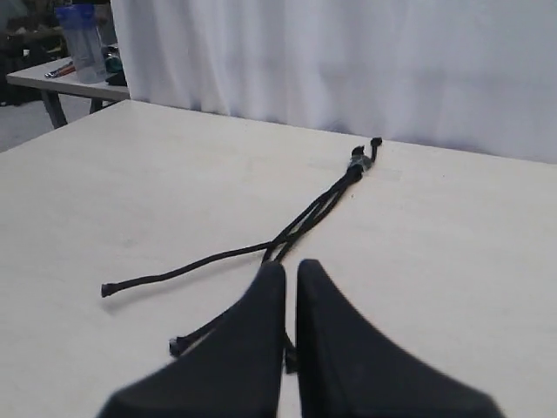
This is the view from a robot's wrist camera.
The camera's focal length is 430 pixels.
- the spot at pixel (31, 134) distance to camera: 2881 millimeters
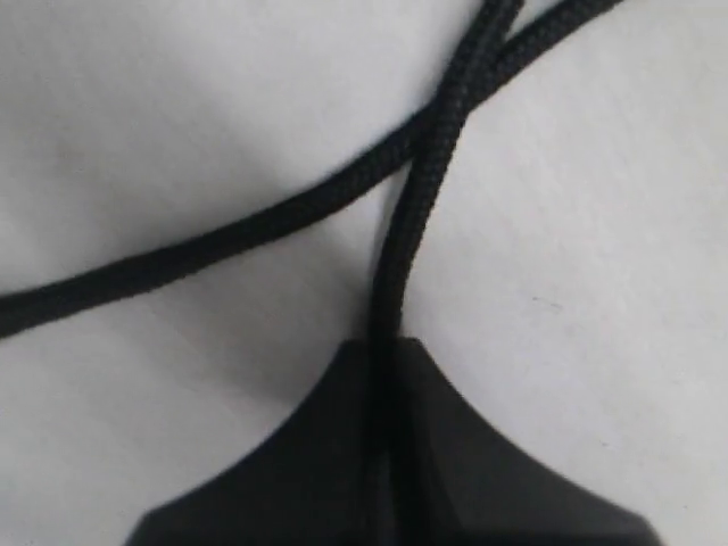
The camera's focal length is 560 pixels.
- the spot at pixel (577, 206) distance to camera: 127 millimeters
